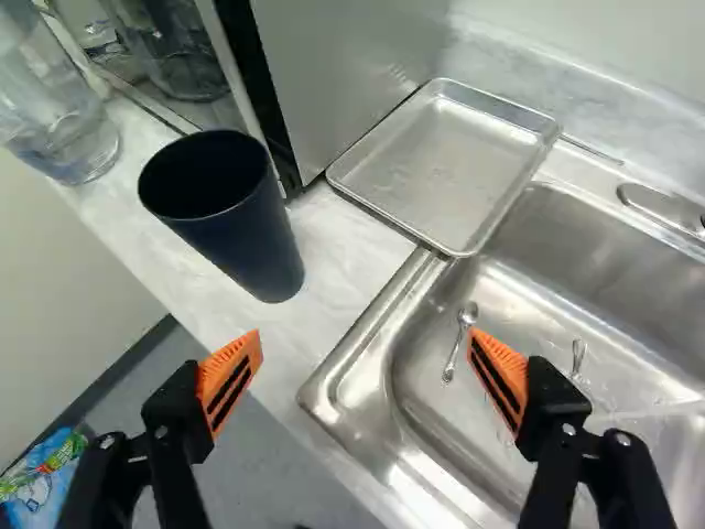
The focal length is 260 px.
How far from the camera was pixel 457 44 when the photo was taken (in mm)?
443

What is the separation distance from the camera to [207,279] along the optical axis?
329 mm

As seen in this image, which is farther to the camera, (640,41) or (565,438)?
(640,41)

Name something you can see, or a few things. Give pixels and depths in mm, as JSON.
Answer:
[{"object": "small spoon", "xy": [461, 335], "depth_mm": 503}, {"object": "cup", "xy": [237, 220], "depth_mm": 174}, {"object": "shallow metal tray", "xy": [440, 160], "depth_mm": 412}]

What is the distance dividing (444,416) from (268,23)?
544 millimetres

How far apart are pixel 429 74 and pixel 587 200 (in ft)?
1.08

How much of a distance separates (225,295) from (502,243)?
0.48m

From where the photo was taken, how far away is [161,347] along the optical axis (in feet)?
3.65

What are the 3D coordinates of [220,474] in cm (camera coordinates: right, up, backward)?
(-50.5, -70.5, -91.7)

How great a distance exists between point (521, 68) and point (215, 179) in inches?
19.47

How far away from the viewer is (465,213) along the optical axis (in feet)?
1.18

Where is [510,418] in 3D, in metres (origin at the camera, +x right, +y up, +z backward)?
(0.073, -0.071, -0.130)

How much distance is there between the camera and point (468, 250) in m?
0.31

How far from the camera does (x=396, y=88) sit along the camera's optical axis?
39.7cm

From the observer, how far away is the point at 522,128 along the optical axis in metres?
0.44

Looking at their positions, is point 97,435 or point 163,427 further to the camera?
point 97,435

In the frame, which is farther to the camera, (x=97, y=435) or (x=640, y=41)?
(x=97, y=435)

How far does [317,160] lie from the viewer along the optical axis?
343 mm
